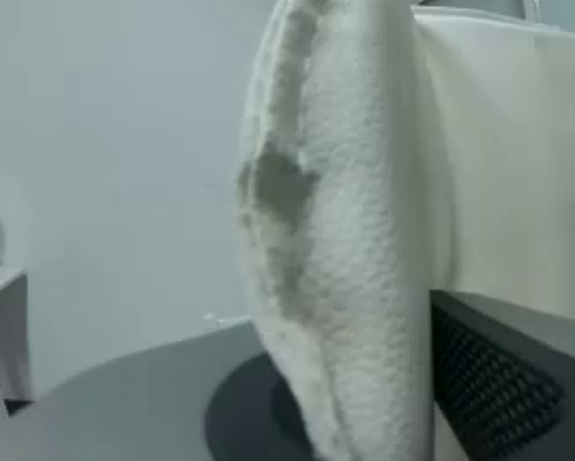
Estimate the distance between the camera and the spot at pixel column 245, row 52. In meters, please. Answer: 1.6 m
Taking 0.36 m as the threshold, is the spot at pixel column 552, row 11 beyond it from the camera? Write 1 for yes and 0 for no. Answer: 1
When you look at this picture and think about how far things are from the camera, which would you say is nearer, the spot at pixel column 496, row 3 or the spot at pixel column 129, row 35? Answer: The spot at pixel column 496, row 3
How far does the spot at pixel column 112, row 254 lie from the point of view of this shot? In meters, please. Answer: 1.6 m
Camera distance of the spot at pixel column 142, row 245? In meters, please. Answer: 1.7 m
Is the gap between the camera and the spot at pixel column 224, row 234 smaller than 0.8 m? Write 1 for yes and 0 for no. Answer: 0
So how far is the spot at pixel column 552, row 11 from the spot at pixel column 129, row 35? In meters, please. Answer: 2.1 m
